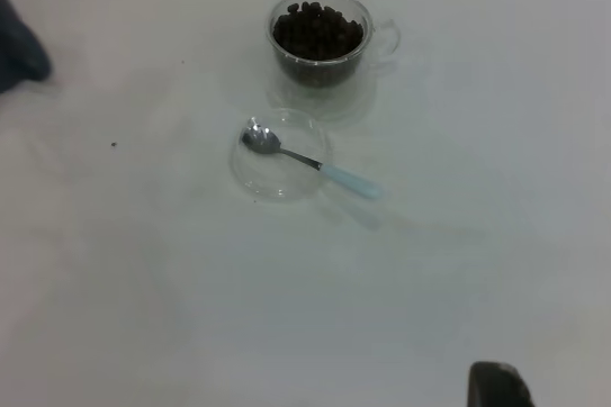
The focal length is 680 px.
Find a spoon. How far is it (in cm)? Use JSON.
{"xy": [259, 138], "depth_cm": 58.1}
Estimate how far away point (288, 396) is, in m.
0.468
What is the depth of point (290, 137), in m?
0.590
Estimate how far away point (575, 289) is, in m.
0.519
